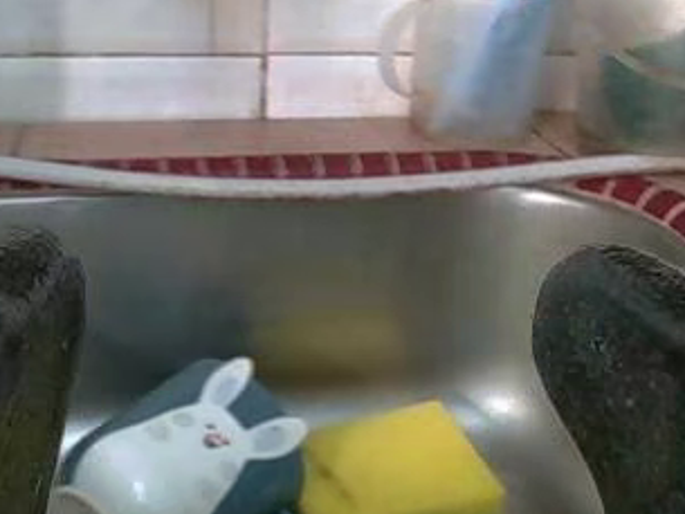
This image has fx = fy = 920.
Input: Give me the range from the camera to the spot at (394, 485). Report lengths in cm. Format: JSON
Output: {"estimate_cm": 43.7}
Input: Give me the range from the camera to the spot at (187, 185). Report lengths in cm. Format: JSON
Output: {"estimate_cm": 42.0}
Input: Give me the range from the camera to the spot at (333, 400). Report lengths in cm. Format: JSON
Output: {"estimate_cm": 49.0}
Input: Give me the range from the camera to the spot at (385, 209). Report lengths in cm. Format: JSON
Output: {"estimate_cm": 45.0}
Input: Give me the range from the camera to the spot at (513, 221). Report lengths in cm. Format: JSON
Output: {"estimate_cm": 46.4}
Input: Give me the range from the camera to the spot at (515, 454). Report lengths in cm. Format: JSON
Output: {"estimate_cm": 48.8}
